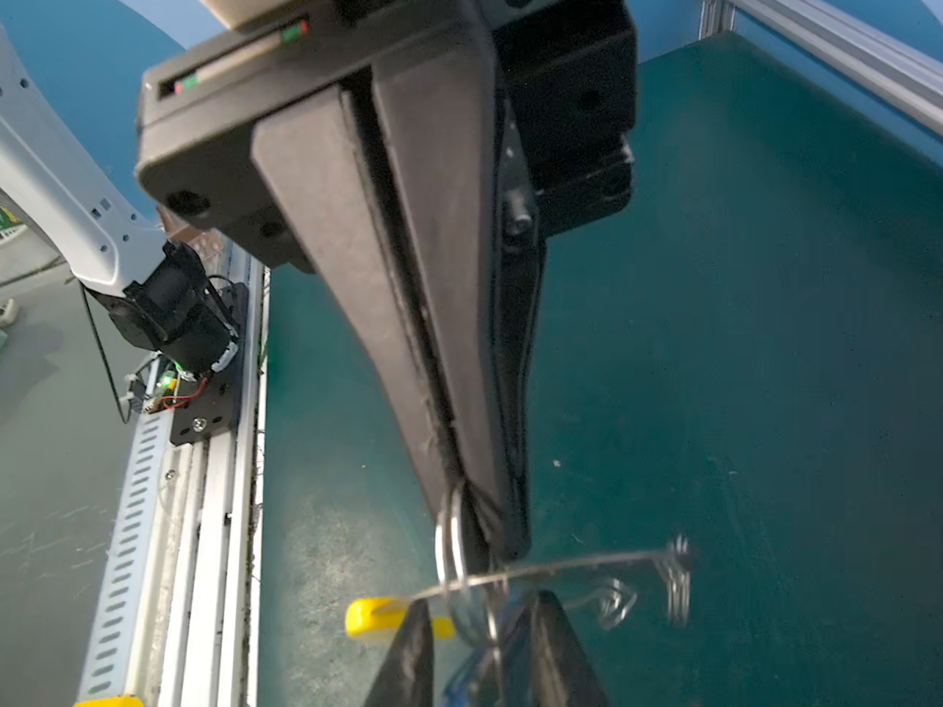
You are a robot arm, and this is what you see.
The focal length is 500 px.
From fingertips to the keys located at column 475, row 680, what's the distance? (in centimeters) 1.8
